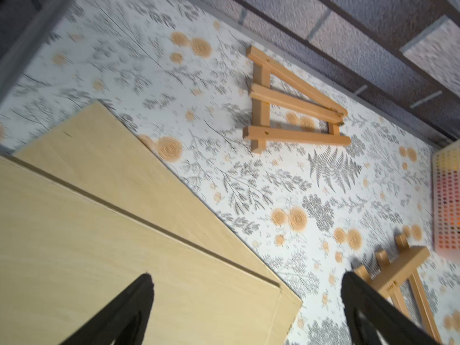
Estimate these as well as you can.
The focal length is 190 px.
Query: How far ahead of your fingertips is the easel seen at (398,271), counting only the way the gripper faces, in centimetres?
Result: 19.4 centimetres
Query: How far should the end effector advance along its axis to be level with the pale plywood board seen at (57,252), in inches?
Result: 4.1 inches
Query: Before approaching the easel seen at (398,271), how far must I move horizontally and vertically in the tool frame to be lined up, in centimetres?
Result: right by 30.1 centimetres; down by 24.8 centimetres
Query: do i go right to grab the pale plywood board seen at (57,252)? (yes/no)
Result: no
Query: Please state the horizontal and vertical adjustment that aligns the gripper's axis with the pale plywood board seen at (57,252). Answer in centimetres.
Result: left by 22.7 centimetres; down by 9.9 centimetres
